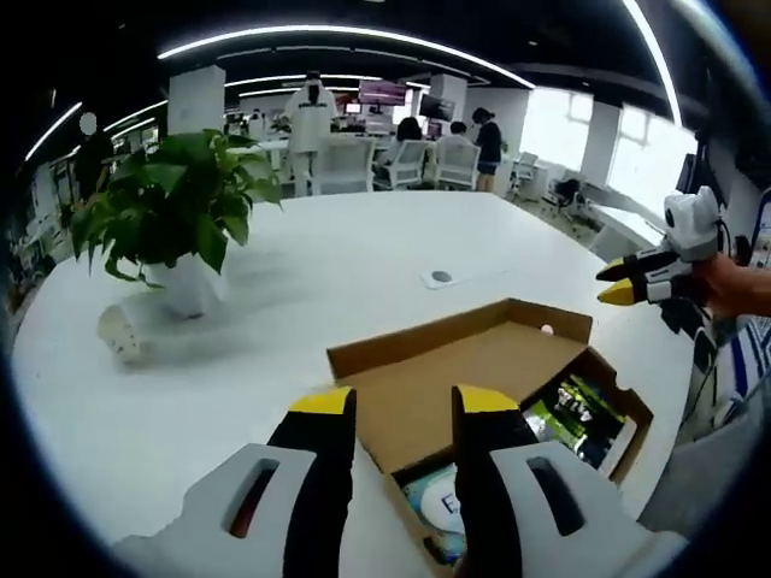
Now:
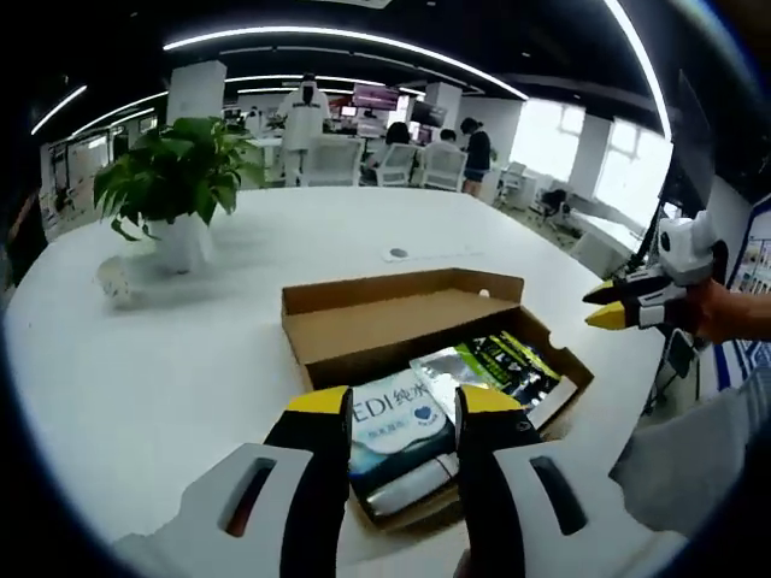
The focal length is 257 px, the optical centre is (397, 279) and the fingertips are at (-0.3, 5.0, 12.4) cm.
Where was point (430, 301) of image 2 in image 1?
[487, 343]
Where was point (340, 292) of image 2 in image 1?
[388, 345]
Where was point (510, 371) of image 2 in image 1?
[583, 422]
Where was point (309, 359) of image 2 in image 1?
[393, 465]
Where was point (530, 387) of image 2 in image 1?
[601, 435]
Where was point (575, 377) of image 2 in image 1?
[636, 417]
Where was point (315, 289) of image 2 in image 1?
[361, 347]
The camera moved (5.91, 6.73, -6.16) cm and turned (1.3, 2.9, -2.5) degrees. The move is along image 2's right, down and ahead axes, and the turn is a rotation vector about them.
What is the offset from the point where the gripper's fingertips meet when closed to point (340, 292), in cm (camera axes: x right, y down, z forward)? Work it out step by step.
Same point in image 1: (388, 345)
Lens distortion: small
With the camera's turn undone = (388, 345) rotated by (-1.3, -2.9, 2.5) degrees = (372, 351)
Shift in y = 351 − 292 = 59 px
Pixels from centre = 351 − 279 = 72 px
Depth = (focal length × move down − pixels from centre × move ahead) / shift = (257 × 6.73 − 72 × (-6.16)) / 59 = (1729.61 − (-443.52)) / 59 = 2173.13 / 59 = 36.8 cm
Right of the camera ≈ -8.3 cm
Down from the camera ≈ 1.8 cm
From the fingertips = (right, down, depth) − fingertips = (-8.3, 1.8, 36.8) − (-0.3, 5.0, 12.4) = (-8.0, -3.2, 24.4) cm
Between the fingers? no
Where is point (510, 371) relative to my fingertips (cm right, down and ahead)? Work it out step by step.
Same point in image 1: (583, 422)
Lens distortion: too large to triangulate
Estimated depth ≈ 26.2 cm
Right of the camera ≈ 13.0 cm
Down from the camera ≈ 10.6 cm
From the fingertips = (right, down, depth) − fingertips = (13.0, 10.6, 26.2) − (-0.3, 5.0, 12.4) = (13.3, 5.6, 13.8) cm
Between the fingers? no
